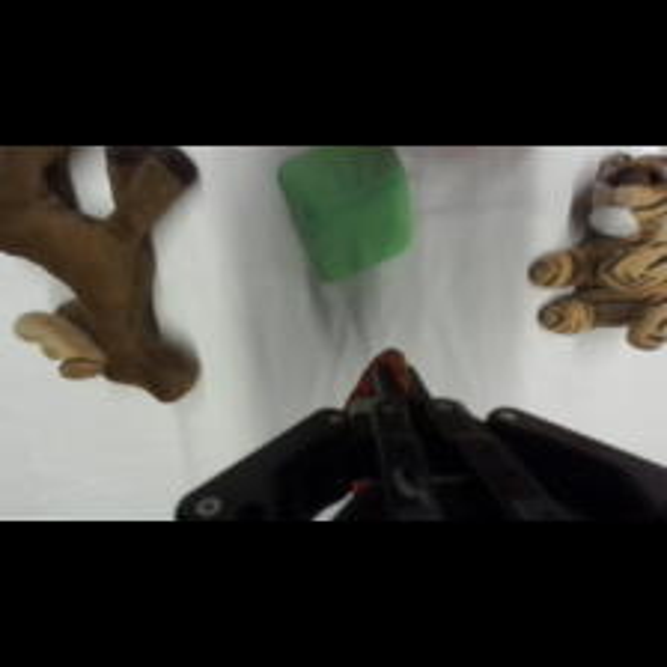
> Tell me how far it is between point [34, 403] and the tiger toy near [611, 254]. [millimeters] Leave out the unit.
488
> What is the depth value of point [230, 305], in millimeters? Leave out the unit.
302
> What depth does the camera see point [516, 254] at, in millimeters? Leave out the unit.
301
> Quick one: depth of the tiger toy near [611, 254], in millimeters? Leave out the unit.
266
> Which is the far one, point [650, 439] or point [323, 323]?
point [650, 439]
> Now find how far point [323, 323] is from point [436, 314]. [millimeters] Leave out the unit.
98
> distance camera point [576, 334]
[millimeters] Leave out the unit.
324
